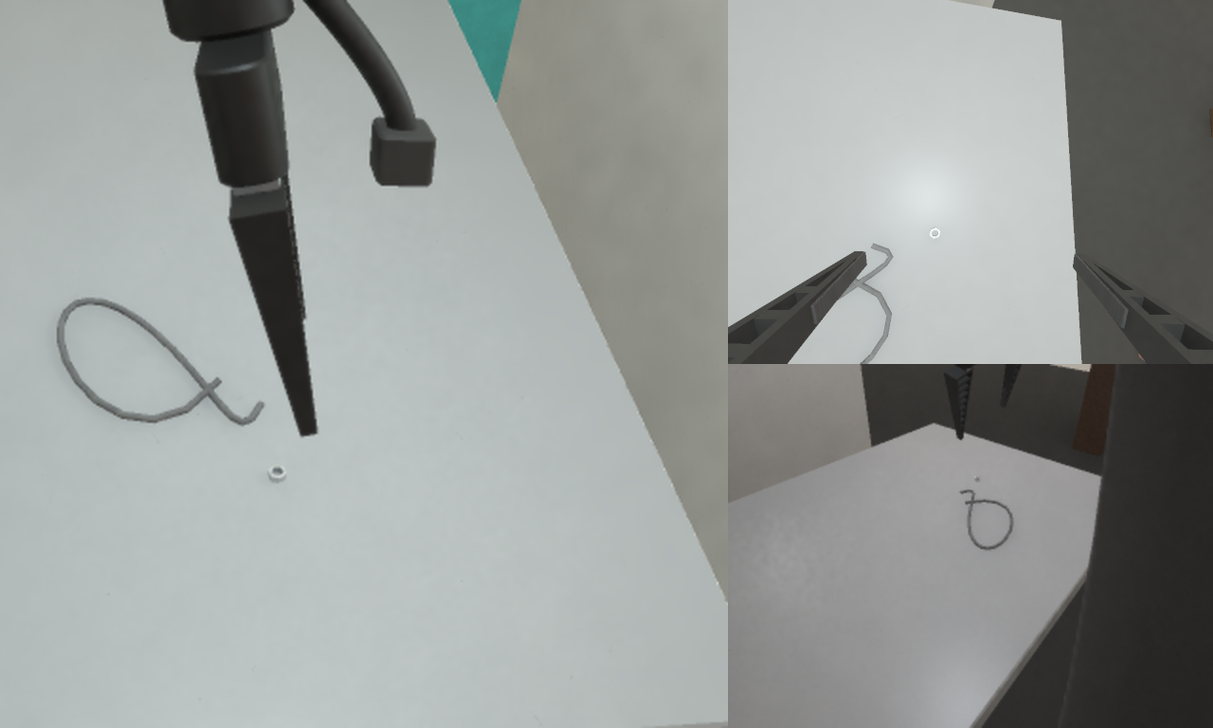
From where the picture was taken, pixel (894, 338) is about 185 mm away.
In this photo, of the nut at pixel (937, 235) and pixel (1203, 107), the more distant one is pixel (1203, 107).
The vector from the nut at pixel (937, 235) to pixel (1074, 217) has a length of 1091 mm.
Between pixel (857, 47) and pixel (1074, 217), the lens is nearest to pixel (857, 47).
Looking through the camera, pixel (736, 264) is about 160 mm away.
